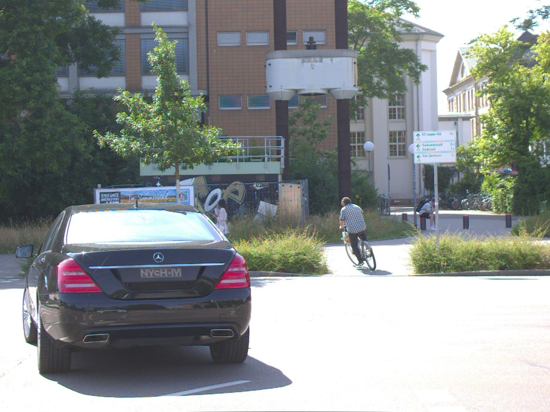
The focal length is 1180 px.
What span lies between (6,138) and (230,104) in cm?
2743

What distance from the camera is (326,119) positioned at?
67.2 metres

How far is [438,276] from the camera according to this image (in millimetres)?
27130

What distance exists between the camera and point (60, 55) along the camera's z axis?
41.8 m

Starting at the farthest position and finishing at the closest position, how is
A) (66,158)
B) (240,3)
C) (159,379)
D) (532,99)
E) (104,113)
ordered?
(240,3)
(532,99)
(104,113)
(66,158)
(159,379)

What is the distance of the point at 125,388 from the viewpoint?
9.51 meters

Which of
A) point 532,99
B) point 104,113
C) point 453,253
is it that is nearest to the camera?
point 453,253

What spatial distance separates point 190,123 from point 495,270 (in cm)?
842

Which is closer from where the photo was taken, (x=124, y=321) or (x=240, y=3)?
(x=124, y=321)

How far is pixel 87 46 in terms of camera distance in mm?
47770

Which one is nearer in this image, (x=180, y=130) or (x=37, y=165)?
(x=180, y=130)

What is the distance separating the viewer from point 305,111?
54857mm

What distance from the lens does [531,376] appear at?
9.67 metres

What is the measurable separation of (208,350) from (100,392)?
1056 mm

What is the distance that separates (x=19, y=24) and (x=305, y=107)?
1686 centimetres

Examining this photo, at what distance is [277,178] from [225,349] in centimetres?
2995

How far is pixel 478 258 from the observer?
2755cm

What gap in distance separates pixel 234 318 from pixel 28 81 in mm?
32230

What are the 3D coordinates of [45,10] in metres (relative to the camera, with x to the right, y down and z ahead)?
(-8.09, -6.89, 41.65)

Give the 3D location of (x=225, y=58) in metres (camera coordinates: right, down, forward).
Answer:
(-2.83, -8.33, 67.08)

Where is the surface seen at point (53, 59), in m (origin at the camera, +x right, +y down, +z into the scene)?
(-7.83, -5.15, 41.66)

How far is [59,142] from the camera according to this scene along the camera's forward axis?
41.3m
